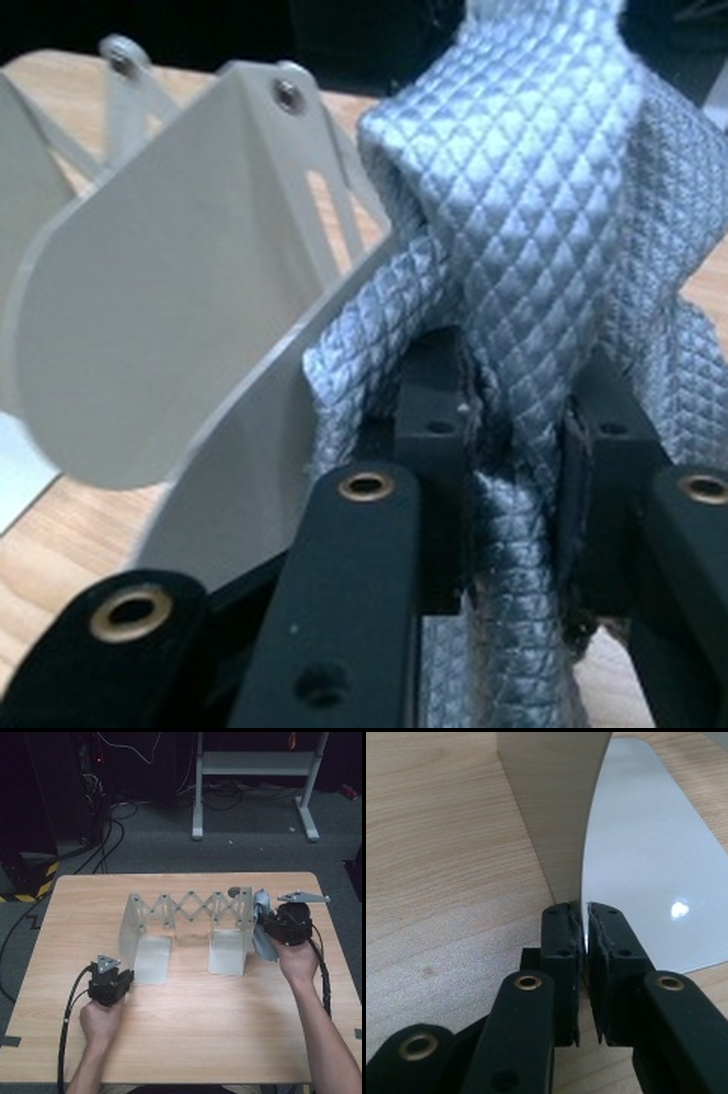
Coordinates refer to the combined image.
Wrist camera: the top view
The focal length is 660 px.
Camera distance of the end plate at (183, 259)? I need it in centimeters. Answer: 17.7 centimeters
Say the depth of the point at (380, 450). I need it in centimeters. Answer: 9.0 centimeters
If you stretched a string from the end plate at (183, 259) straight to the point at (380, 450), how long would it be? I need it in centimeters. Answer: 10.7 centimeters
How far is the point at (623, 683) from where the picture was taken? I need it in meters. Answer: 0.200 meters
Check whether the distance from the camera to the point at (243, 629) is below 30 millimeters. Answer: Nope
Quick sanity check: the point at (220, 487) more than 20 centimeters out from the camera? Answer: Nope
